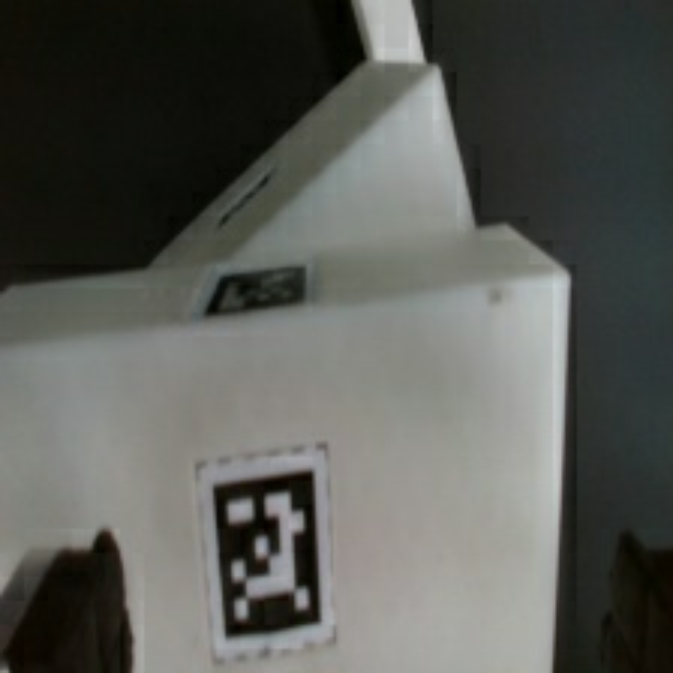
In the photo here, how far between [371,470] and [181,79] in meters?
0.185

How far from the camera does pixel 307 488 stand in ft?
0.312

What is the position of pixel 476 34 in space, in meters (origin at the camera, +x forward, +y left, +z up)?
(0.243, -0.069, 0.085)

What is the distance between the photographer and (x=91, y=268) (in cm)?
24.7

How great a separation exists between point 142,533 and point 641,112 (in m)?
0.274

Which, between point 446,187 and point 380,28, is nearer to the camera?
point 446,187

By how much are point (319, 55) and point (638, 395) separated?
219 mm

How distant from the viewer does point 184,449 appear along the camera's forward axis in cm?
9.2

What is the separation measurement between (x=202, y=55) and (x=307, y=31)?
5.2cm

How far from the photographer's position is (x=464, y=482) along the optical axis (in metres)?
0.097

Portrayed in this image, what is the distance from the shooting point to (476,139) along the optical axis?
25.2 cm

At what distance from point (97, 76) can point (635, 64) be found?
0.276 meters

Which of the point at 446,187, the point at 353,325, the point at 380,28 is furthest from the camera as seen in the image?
the point at 380,28

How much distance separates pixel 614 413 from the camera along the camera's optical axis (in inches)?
11.28

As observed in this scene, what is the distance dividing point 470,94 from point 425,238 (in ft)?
0.493

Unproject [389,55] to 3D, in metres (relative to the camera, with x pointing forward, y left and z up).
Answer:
(0.216, -0.022, 0.071)

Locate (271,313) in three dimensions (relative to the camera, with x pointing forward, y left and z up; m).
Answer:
(0.090, 0.013, 0.002)

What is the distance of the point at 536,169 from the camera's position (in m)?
0.257

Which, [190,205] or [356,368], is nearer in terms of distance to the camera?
[356,368]

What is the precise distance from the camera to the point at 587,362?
0.917 feet

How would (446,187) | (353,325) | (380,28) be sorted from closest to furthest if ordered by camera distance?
(353,325) < (446,187) < (380,28)

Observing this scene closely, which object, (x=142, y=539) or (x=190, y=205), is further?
(x=190, y=205)

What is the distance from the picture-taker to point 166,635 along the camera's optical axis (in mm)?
98
